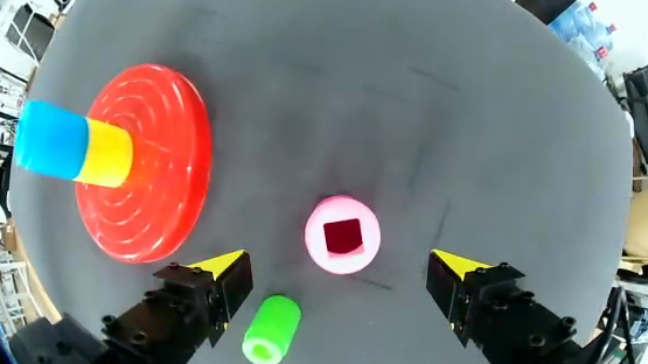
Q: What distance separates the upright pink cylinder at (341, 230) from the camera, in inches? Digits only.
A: 4.4
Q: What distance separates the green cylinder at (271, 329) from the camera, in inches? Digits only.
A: 4.4
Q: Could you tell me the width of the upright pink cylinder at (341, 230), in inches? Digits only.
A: 1.3
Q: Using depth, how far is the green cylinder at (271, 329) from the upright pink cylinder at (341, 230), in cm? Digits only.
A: 7.3
